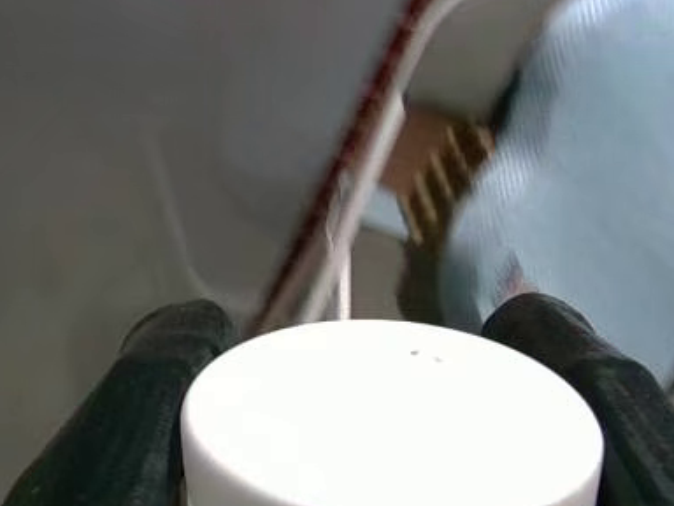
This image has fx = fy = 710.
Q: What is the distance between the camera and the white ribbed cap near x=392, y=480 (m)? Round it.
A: about 0.06 meters
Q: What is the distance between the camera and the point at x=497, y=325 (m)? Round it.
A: about 0.10 meters
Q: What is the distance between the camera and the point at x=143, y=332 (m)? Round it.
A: about 0.09 meters
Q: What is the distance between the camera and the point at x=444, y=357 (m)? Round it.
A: about 0.07 meters
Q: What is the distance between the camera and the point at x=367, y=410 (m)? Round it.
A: about 0.06 meters
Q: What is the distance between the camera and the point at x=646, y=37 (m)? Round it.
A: about 0.68 meters
